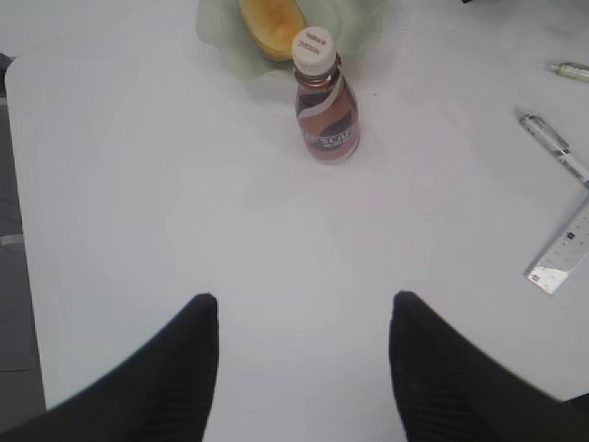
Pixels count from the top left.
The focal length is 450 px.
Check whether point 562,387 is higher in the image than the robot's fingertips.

no

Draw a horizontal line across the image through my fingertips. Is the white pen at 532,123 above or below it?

above

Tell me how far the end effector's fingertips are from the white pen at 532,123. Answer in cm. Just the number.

41.2

